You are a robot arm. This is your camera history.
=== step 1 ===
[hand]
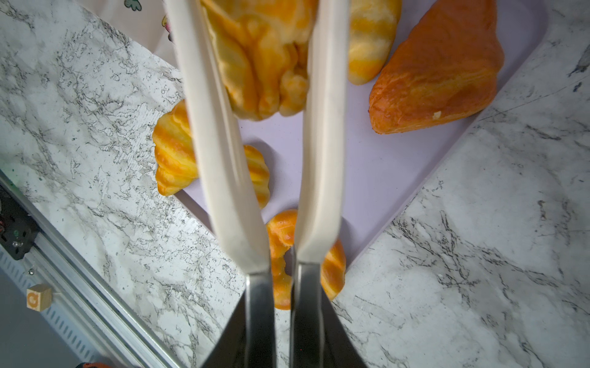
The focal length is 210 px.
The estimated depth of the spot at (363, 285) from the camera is 238 mm.
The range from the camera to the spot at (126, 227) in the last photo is 307 mm.
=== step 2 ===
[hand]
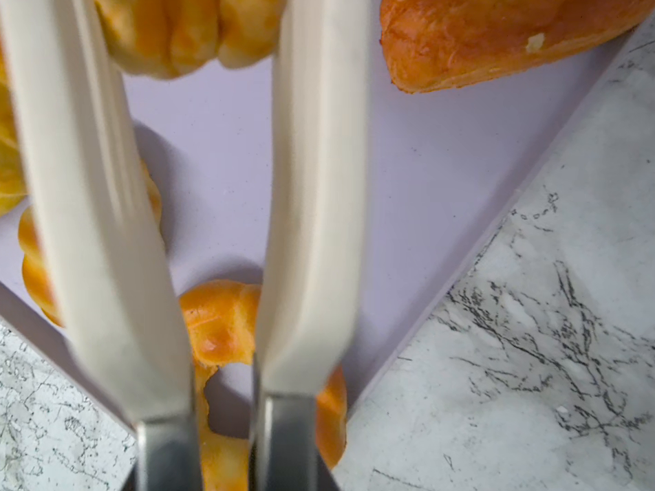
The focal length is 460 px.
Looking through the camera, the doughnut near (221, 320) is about 214 mm away.
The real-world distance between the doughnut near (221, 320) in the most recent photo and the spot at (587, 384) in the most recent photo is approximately 172 mm.
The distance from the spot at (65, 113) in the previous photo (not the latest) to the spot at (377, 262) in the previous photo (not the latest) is 493 mm.
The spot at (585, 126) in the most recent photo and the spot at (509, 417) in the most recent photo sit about 132 mm from each other.
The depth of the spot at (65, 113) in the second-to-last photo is 322 mm.
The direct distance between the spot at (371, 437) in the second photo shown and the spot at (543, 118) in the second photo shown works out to 164 mm.
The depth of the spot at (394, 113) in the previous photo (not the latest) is 199 mm.
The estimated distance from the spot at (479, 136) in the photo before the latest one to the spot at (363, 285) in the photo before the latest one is 191 mm.
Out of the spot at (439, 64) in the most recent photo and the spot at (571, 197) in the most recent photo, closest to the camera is the spot at (439, 64) in the most recent photo.
